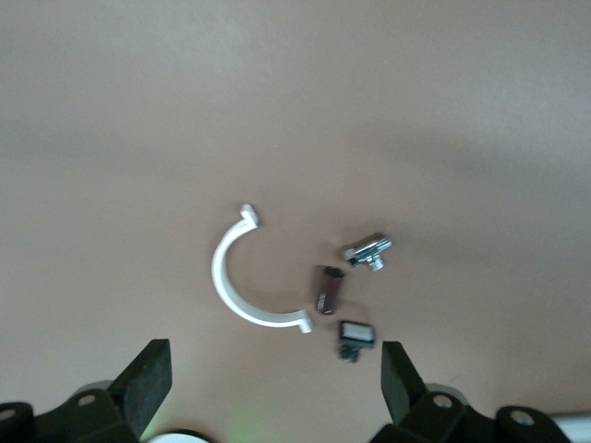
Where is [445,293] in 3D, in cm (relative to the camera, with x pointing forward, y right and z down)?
(49.2, 20.3, 9.5)

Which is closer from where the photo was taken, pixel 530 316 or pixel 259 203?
pixel 259 203

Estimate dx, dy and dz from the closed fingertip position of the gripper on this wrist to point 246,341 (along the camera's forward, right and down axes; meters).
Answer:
(0.380, -0.069, 0.115)

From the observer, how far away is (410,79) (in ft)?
1.297

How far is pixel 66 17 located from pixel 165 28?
0.112m

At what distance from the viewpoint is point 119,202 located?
1.550ft

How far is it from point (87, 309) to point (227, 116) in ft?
1.215

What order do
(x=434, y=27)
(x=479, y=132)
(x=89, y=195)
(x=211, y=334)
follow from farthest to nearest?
(x=211, y=334) > (x=89, y=195) > (x=479, y=132) > (x=434, y=27)

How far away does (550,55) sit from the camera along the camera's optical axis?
1.239ft

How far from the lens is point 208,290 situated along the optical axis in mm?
515

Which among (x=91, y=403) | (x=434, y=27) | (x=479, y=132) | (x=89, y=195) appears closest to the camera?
(x=91, y=403)

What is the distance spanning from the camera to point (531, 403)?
0.554 meters

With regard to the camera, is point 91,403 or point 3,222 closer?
point 91,403

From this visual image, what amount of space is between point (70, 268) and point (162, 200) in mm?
186

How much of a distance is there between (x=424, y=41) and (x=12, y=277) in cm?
64.1

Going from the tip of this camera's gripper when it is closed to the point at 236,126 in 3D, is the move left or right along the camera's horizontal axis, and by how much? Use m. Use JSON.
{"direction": "left", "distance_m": 0.063}

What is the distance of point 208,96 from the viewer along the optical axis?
41.6 cm

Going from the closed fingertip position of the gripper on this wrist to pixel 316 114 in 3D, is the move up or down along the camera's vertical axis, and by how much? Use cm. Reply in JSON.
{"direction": "up", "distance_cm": 19.1}

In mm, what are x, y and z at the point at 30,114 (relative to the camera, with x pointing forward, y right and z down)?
(437, -330, -136)

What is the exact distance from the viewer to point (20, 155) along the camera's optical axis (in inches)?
18.00

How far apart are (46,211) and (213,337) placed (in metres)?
0.293

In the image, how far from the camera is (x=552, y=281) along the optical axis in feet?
1.558

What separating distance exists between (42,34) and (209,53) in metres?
0.190

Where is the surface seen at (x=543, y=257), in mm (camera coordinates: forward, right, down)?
(463, 320, 41)

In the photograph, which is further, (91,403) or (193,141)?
(193,141)

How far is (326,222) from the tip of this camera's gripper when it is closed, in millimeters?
311

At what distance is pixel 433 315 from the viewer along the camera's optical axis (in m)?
0.506
